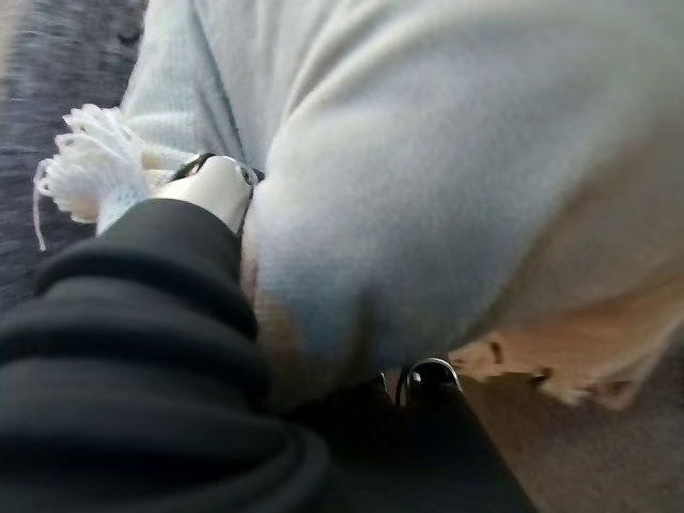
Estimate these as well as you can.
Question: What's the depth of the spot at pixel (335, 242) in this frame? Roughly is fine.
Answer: 0.07 m, roughly.

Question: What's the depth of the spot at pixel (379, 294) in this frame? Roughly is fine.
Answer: 0.07 m, roughly.

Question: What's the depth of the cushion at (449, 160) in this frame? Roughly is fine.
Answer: 0.06 m, roughly.

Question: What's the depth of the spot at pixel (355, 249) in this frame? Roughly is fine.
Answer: 0.07 m, roughly.

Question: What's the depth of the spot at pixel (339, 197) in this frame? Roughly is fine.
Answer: 0.07 m, roughly.

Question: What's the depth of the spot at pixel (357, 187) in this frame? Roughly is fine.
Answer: 0.07 m, roughly.

